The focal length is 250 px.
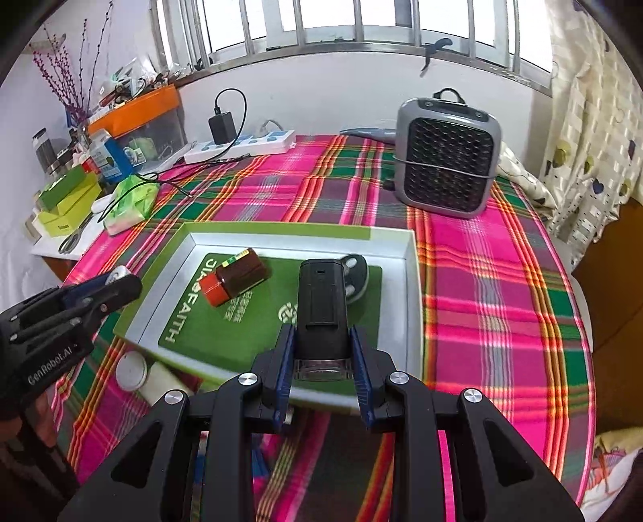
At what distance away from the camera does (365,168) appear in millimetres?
358

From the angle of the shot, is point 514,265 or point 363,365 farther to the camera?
point 514,265

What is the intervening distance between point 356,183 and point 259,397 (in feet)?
0.965

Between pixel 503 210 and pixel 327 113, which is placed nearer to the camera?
pixel 503 210

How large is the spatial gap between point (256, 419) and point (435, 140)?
262mm

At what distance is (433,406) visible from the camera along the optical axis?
6.2 centimetres

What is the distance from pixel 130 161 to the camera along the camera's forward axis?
1.654ft

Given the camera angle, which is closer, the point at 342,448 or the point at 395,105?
the point at 342,448

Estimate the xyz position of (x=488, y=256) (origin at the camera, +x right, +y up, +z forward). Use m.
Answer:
(0.179, 0.014, 0.220)

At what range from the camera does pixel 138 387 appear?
0.132 meters

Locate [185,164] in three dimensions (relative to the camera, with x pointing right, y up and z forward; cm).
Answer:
(-30.9, 24.3, 47.2)

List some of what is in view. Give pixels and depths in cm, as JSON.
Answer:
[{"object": "grey fan heater", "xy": [448, 157], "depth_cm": 21.0}, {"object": "red cap", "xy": [214, 290], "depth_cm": 18.6}, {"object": "white-lidded round container", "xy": [130, 369], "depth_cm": 13.9}]

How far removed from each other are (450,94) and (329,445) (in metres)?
0.689

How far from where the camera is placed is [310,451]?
12.9 centimetres

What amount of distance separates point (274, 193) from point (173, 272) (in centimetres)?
17.1

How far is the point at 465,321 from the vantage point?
17.6cm

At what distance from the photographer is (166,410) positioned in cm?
5.6

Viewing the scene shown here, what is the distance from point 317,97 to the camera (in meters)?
0.509
